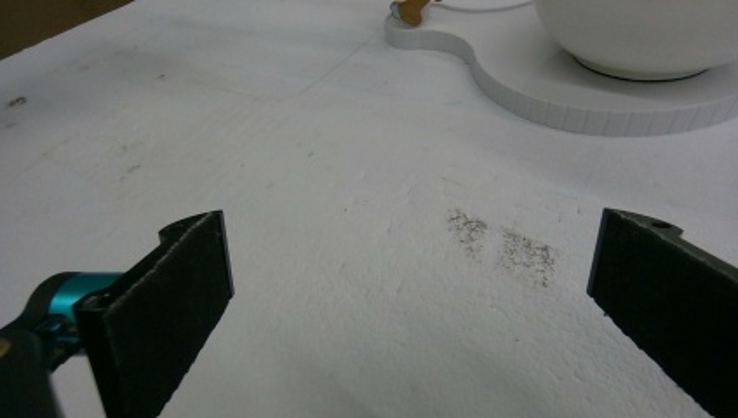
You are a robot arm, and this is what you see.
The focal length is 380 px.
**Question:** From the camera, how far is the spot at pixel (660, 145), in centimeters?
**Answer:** 19.0

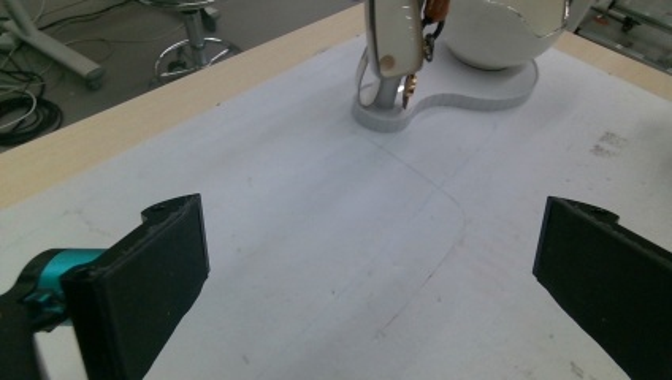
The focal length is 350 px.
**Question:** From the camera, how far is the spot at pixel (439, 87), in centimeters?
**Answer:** 35.3

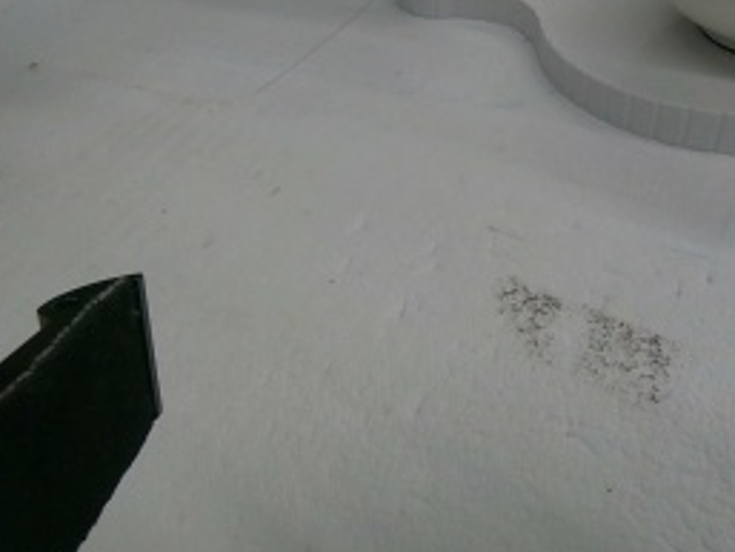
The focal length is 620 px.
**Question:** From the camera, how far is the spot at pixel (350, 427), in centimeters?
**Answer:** 16.2

